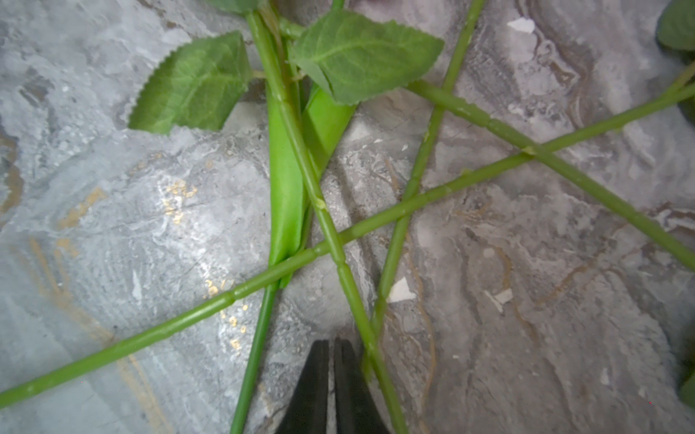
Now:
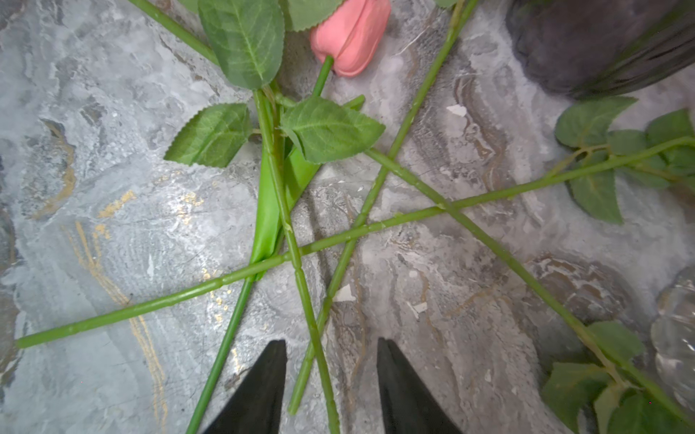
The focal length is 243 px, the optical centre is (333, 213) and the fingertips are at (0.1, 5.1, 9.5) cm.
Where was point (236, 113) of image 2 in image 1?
[225, 44]
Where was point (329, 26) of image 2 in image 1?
out of view
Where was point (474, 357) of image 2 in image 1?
[584, 354]
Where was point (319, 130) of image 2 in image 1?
[350, 53]
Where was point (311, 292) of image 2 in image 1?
[355, 294]
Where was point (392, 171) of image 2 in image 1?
[453, 111]
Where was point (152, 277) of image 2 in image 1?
[140, 301]
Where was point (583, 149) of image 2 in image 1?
out of view
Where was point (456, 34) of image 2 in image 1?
out of view
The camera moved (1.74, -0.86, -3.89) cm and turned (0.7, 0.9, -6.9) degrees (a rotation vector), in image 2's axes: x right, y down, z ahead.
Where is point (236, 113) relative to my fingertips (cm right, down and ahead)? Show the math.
Same point in image 1: (225, 44)
Lens distortion: small
Corrected for the turn = (225, 44) rotated by (-0.7, -0.9, 6.9) degrees = (242, 35)
Disparity in y = 35 − 113 = -78 px
Pixels from centre = 35 − 213 = -178 px
Depth = (focal length × move down − pixels from centre × move ahead) ÷ disparity = (243 × (-0.86) − (-178) × (-3.89)) ÷ (-78) = (-208.98 − 692.42) ÷ (-78) = -901.4 ÷ (-78) = 11.6 cm
Right of the camera ≈ -4.6 cm
Down from the camera ≈ -4.5 cm
Offset = (right, down, depth) − fingertips = (-4.6, -4.5, 11.6) − (0.1, 5.1, 9.5) = (-4.7, -9.6, 2.1) cm
Between the fingers? no
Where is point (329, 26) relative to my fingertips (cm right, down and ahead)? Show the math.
Same point in image 1: out of view, so can't triangulate
Estimated depth ≈ 12.5 cm
Right of the camera ≈ -0.2 cm
Down from the camera ≈ -9.0 cm
Offset = (right, down, depth) − fingertips = (-0.2, -9.0, 12.5) − (0.1, 5.1, 9.5) = (-0.3, -14.1, 3.0) cm
Between the fingers? no
